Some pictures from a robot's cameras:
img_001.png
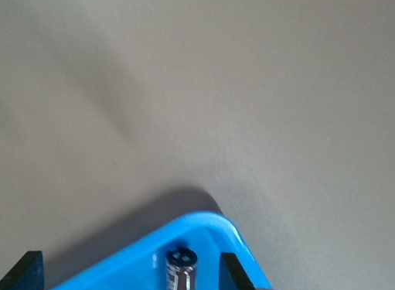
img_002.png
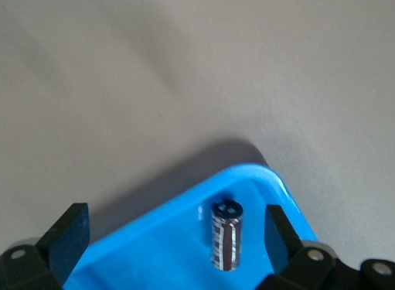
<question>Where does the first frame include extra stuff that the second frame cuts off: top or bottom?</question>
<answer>Top.</answer>
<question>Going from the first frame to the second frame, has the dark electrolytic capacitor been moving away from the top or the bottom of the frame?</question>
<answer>The bottom.</answer>
